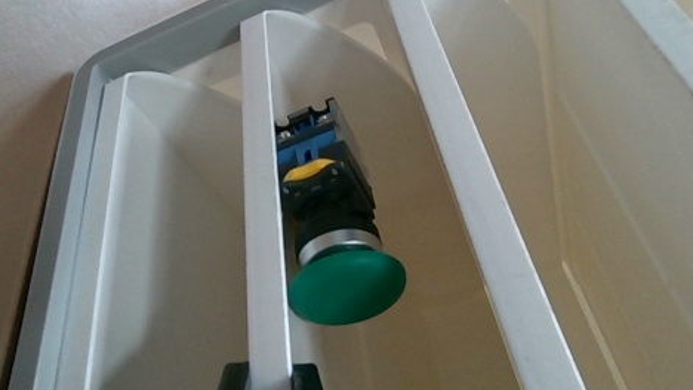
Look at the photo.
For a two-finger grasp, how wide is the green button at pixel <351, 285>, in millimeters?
Approximately 36 mm
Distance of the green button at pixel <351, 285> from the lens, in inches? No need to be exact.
Approximately 7 in
